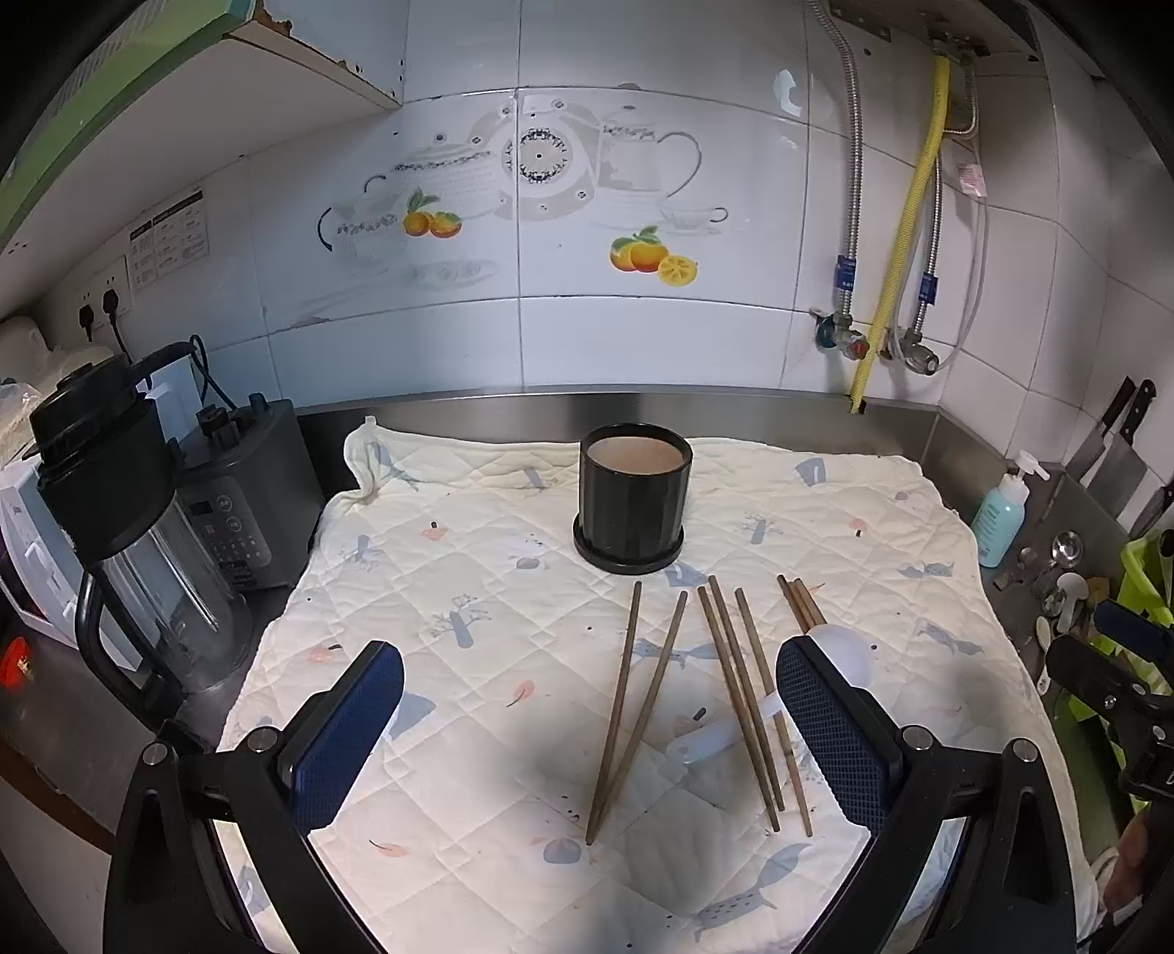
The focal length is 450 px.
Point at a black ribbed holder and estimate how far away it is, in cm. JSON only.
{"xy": [629, 531], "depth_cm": 40.7}
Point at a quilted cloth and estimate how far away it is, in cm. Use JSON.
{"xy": [454, 842], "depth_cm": 22.4}
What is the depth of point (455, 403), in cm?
50.1
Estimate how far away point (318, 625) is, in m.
0.359
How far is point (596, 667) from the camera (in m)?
0.345
